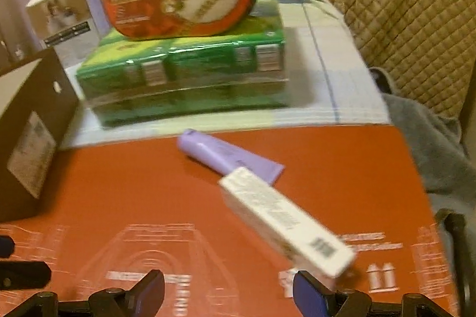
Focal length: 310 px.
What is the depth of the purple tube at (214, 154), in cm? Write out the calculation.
Physical size ~ 11.4 cm
Endpoints: (178, 139), (276, 180)
Apparent size = sqrt((276 - 178)**2 + (180 - 139)**2) = 106 px
Depth = focal length * physical size / apparent size = 310 * 11.4 / 106 = 33.3 cm
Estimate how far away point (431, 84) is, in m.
0.628
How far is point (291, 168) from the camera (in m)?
0.314
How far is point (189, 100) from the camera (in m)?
0.370
